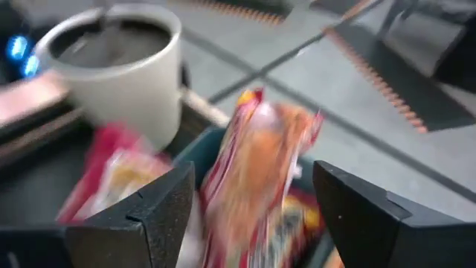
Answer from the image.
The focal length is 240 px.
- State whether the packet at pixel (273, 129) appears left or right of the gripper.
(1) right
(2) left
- 1
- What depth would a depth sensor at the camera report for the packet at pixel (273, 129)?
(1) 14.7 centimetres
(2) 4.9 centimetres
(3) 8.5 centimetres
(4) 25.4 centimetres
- 1
